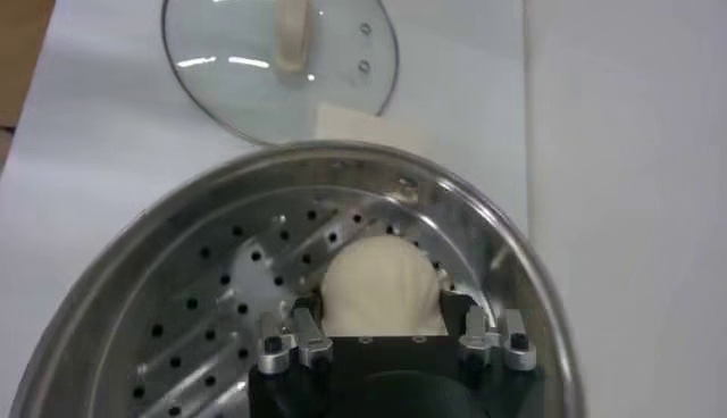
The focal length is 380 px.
[request] Depth reading at the spot at pixel (89, 147)?
[reply] 378 mm
[request] Depth reading at the spot at pixel (102, 110)?
[reply] 389 mm
[request] Depth reading at the spot at pixel (332, 210)?
[reply] 283 mm
[request] Depth reading at the spot at pixel (416, 124)?
[reply] 492 mm
[request] Depth reading at the spot at pixel (581, 133)?
[reply] 472 mm
[request] Depth reading at the spot at pixel (384, 142)?
[reply] 472 mm
[request] In this picture, how far from the camera is the spot at pixel (675, 36)?
[reply] 420 mm
